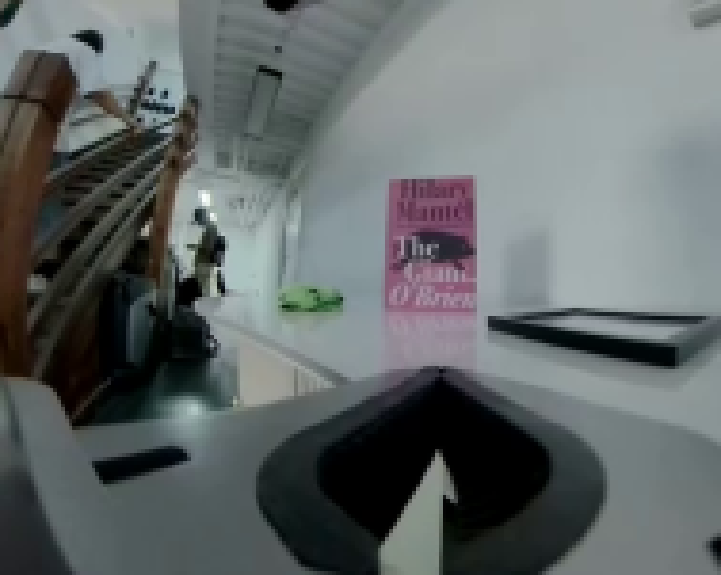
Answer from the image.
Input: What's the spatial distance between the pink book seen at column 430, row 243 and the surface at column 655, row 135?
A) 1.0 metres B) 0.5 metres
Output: B) 0.5 metres
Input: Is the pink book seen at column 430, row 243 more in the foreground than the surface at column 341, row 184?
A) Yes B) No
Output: A) Yes
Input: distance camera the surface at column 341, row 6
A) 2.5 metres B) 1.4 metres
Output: B) 1.4 metres
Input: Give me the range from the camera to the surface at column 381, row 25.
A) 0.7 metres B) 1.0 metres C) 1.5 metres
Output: C) 1.5 metres
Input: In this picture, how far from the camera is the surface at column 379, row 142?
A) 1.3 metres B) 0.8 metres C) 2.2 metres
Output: A) 1.3 metres
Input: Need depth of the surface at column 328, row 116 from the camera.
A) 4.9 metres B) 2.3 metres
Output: B) 2.3 metres
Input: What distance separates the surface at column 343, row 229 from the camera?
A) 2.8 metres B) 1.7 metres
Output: B) 1.7 metres
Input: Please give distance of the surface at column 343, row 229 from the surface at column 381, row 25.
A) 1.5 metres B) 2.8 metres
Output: A) 1.5 metres
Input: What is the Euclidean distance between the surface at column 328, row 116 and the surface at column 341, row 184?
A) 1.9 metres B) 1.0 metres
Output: B) 1.0 metres
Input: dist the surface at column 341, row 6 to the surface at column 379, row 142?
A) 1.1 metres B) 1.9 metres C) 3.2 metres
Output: A) 1.1 metres
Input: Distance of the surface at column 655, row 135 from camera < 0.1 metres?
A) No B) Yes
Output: A) No
